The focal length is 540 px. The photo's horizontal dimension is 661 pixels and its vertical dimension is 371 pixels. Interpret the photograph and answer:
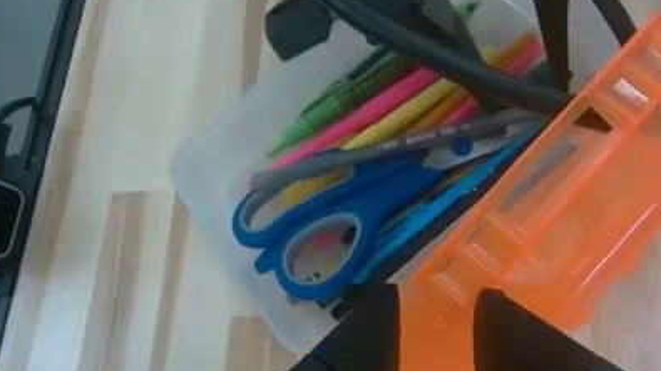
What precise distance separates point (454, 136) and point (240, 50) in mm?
169

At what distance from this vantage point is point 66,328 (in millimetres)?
313

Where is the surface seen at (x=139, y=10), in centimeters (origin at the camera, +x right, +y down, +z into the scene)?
(-12.9, -11.9, 39.2)

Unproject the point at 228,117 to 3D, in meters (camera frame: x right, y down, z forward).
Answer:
(-0.060, -0.040, 0.335)

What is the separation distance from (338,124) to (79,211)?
0.588 feet

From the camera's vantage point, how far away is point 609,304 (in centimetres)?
23.2

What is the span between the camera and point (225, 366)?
0.907ft

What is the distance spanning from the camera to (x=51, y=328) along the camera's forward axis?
316 mm

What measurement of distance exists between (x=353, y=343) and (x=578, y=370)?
31 millimetres

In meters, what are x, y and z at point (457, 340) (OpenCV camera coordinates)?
(0.027, 0.033, 0.112)

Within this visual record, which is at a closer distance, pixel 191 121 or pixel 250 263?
pixel 250 263

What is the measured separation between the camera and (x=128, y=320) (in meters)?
0.30

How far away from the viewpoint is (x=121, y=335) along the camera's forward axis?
30.1 cm

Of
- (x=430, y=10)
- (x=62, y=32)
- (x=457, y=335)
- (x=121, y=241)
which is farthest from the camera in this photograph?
(x=62, y=32)

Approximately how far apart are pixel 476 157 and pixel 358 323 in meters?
0.17

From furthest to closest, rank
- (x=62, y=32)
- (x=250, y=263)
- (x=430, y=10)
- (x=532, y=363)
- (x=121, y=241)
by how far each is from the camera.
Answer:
1. (x=62, y=32)
2. (x=121, y=241)
3. (x=250, y=263)
4. (x=430, y=10)
5. (x=532, y=363)

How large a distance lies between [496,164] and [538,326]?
162mm

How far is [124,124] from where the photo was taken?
35.7 centimetres

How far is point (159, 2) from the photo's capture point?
1.275 ft

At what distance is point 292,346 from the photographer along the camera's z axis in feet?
0.89

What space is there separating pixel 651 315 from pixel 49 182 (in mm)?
349

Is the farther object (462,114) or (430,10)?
(462,114)

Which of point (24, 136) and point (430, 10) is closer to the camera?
point (430, 10)
